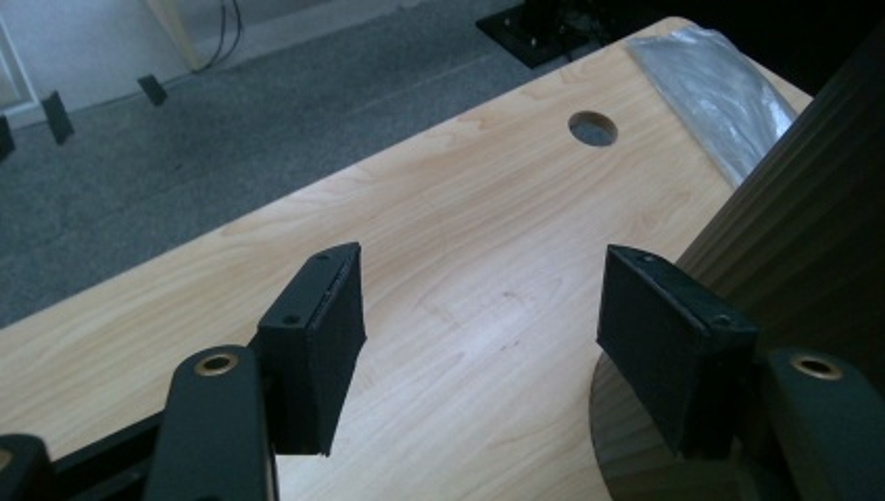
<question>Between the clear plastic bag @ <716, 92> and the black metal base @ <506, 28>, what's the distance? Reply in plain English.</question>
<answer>The real-world distance between the clear plastic bag @ <716, 92> and the black metal base @ <506, 28> is approximately 134.2 cm.</answer>
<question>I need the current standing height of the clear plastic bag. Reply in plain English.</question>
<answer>In this pose, the height of the clear plastic bag is 3.0 cm.</answer>
